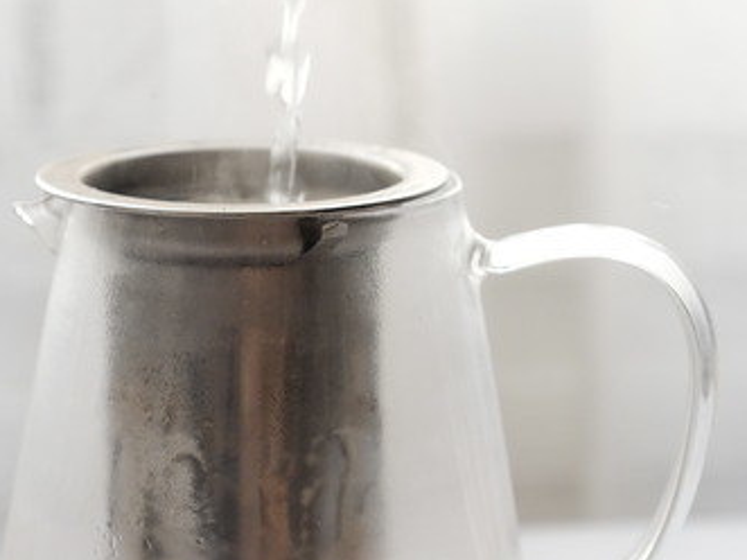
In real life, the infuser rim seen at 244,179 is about 4.1 in long.
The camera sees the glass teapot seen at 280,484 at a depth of 32.9 in.
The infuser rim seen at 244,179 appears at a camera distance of 35.4 in.
